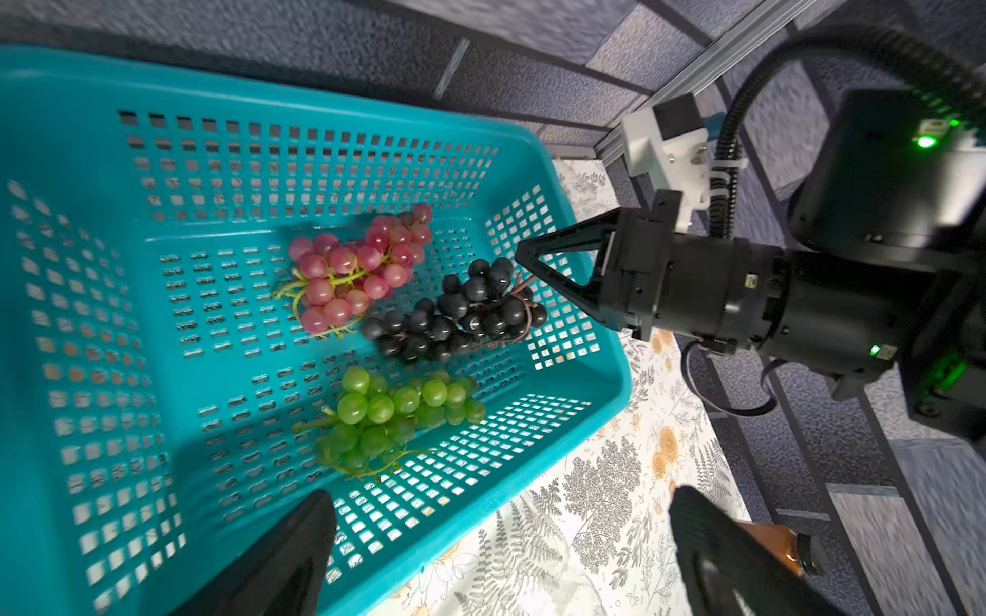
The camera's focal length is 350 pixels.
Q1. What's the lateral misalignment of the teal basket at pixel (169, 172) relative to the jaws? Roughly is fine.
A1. left 19 centimeters

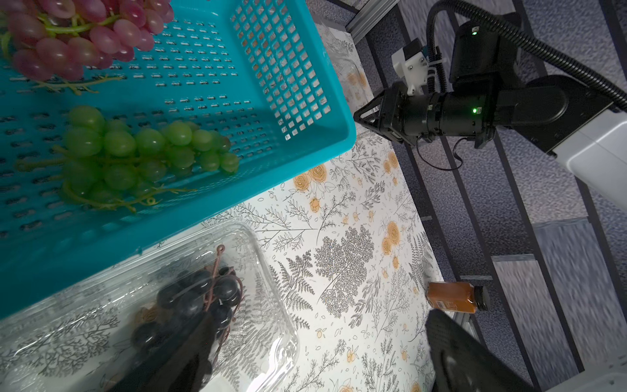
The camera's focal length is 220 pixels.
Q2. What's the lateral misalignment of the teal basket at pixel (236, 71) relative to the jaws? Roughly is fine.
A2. left 11 centimeters

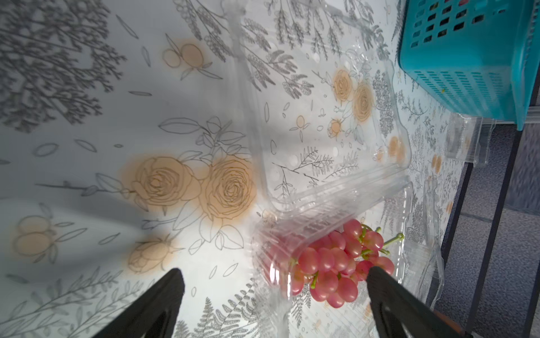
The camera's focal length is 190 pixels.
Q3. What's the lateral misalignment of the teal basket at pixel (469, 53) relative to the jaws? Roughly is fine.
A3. right 19 centimeters

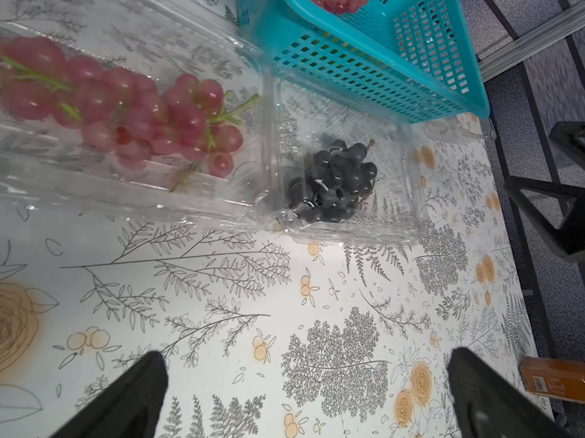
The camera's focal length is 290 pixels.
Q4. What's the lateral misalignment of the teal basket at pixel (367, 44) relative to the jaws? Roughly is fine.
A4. right 5 centimeters

